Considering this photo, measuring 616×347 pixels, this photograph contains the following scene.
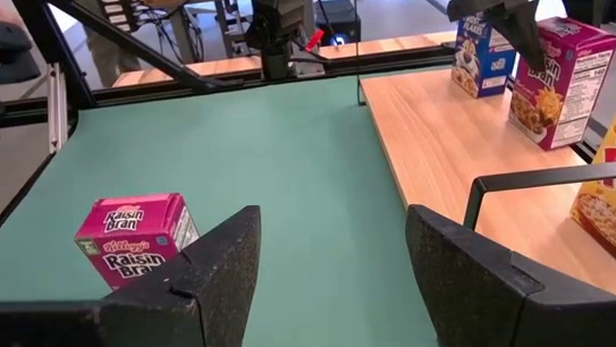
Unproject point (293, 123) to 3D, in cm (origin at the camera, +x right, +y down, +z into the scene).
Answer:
(-2.3, -8.0, 57.9)

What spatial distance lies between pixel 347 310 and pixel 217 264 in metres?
0.29

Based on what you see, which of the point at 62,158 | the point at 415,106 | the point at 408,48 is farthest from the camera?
the point at 408,48

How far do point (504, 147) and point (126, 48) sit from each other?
1.962ft

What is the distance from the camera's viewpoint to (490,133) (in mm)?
436

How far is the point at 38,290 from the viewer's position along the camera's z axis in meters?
0.38

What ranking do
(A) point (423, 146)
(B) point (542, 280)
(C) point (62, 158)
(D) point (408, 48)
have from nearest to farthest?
(B) point (542, 280) < (A) point (423, 146) < (C) point (62, 158) < (D) point (408, 48)

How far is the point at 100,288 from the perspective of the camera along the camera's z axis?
377mm

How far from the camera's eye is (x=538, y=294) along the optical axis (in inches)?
2.39

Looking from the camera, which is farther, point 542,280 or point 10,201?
point 10,201

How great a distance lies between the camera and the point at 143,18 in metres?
1.71

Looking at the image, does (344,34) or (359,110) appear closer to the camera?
(359,110)

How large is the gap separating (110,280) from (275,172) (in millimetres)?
237

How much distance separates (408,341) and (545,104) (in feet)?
0.90

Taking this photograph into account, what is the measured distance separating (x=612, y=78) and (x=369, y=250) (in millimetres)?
2502

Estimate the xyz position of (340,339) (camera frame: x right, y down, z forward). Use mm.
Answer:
(28, 140, 314)

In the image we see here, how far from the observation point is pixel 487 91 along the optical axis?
490 millimetres

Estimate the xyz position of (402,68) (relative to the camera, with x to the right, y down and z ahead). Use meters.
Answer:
(0.174, -0.194, 0.672)

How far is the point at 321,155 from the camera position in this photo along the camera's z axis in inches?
19.97

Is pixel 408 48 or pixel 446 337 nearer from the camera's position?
pixel 446 337

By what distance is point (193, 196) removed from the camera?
47.0 centimetres

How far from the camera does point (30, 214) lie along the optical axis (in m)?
0.48

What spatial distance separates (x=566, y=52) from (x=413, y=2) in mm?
3447
